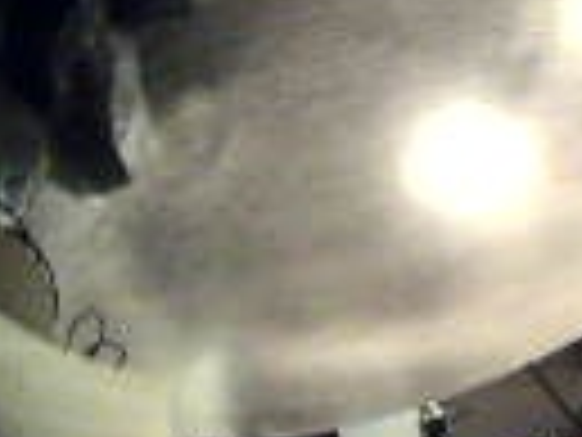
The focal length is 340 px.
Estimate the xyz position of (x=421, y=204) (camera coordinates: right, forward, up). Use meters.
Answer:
(0.056, 0.148, 0.005)

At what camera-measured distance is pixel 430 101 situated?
0.118m

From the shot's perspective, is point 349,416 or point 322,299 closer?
point 322,299

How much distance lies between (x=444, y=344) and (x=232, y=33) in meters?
0.210

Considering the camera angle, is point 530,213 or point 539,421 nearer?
point 530,213

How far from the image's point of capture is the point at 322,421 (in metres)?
0.301

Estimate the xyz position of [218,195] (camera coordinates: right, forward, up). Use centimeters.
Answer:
(-3.1, 16.4, 0.9)

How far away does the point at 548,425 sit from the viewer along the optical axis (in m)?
2.155

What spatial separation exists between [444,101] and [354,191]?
0.178 ft

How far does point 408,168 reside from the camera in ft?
0.452

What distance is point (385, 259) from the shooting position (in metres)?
0.170

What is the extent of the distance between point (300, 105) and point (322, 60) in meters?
0.019

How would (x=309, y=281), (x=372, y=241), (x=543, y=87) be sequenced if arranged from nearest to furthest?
(x=543, y=87)
(x=372, y=241)
(x=309, y=281)

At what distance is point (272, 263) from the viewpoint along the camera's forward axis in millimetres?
183

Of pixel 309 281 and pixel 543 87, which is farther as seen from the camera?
pixel 309 281

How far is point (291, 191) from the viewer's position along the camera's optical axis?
0.155 metres

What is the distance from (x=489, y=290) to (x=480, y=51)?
0.459ft

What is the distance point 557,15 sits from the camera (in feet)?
0.274

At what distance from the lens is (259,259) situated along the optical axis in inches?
7.20

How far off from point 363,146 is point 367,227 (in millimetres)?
41

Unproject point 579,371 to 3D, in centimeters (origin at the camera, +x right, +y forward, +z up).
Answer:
(168.3, 166.2, -117.8)

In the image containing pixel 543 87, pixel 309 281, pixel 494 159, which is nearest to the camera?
pixel 543 87

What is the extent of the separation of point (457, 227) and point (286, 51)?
108 millimetres
